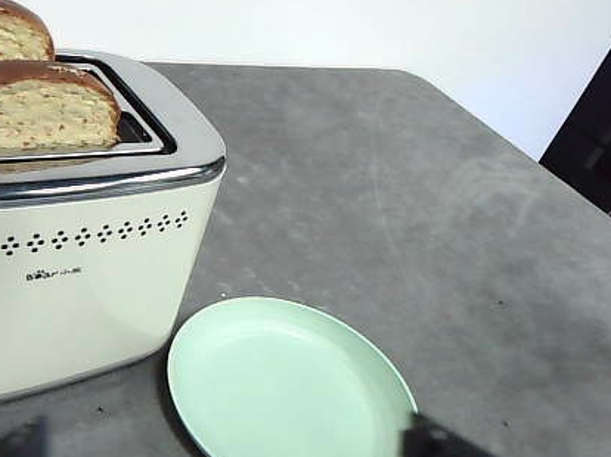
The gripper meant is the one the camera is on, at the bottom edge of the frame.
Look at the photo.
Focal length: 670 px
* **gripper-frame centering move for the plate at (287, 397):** 46 millimeters to the right / 180 millimeters down
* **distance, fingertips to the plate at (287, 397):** 393 millimeters
